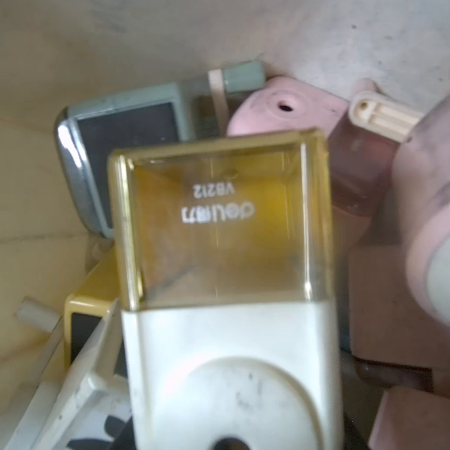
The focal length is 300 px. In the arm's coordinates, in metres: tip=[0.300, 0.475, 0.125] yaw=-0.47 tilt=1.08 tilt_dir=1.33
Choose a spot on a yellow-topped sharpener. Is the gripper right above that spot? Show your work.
Yellow-topped sharpener: at (225, 296)
Where the gripper would land: (236, 408)
Error right in the image ≈ 0.017 m (measured parallel to the ground, though from here the point appears left of the landing spot)
Error up in the image ≈ 0.015 m
Image right, in the arm's axes = (cos(yaw), sin(yaw)) = (cos(-0.47), sin(-0.47)) = (0.892, -0.453)
Image up, in the arm's axes = (-sin(yaw), cos(yaw)) = (0.453, 0.892)
Move = error right × image right + error up × image up = 0.017 × (0.892, -0.453) + 0.015 × (0.453, 0.892) = (0.022, 0.006) m
Target = tip + move = (0.300, 0.475) + (0.022, 0.006) = (0.322, 0.481) m
Length of the move = √(0.022² + 0.006²) = 0.023 m
Lined up (within 0.02 m)? 0.023 ≥ 0.02, so no
